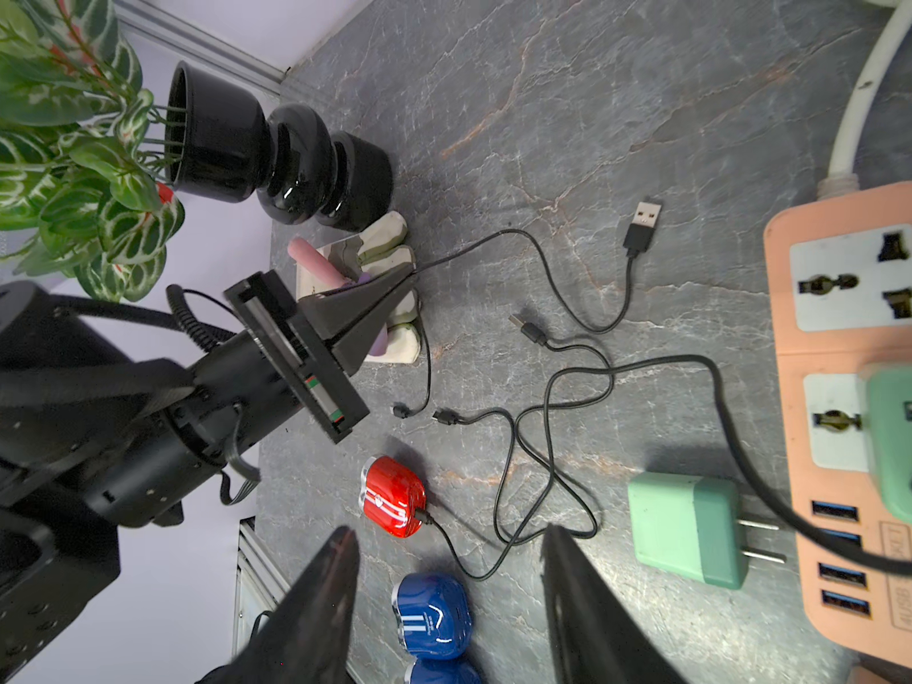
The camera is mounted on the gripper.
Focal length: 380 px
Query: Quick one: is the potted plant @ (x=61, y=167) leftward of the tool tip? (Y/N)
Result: Y
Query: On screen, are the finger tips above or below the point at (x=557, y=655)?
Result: above
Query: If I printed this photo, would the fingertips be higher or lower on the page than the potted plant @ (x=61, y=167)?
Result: lower
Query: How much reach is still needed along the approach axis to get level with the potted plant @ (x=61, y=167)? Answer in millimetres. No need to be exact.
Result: 174
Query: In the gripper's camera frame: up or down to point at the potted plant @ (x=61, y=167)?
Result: up
